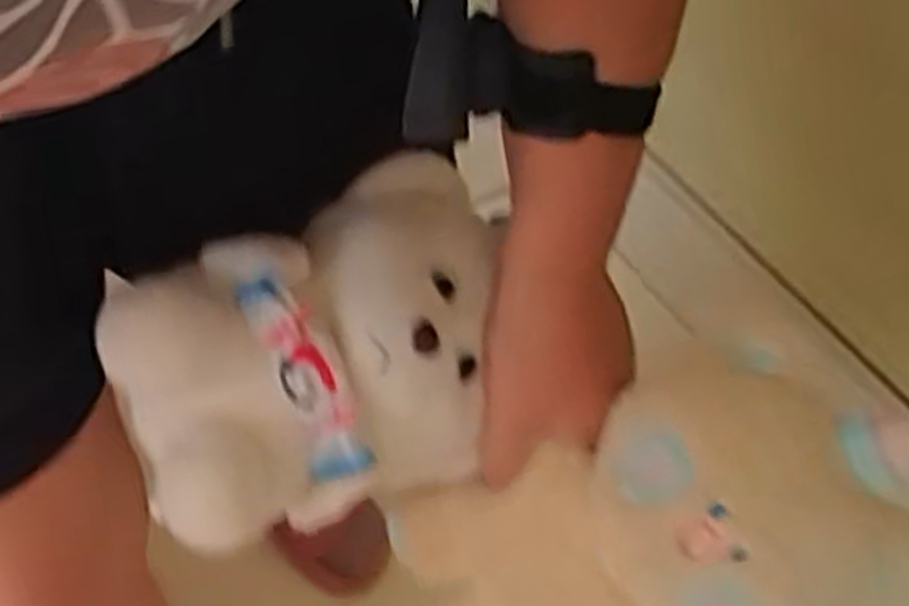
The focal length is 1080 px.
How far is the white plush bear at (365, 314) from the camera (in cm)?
51.3
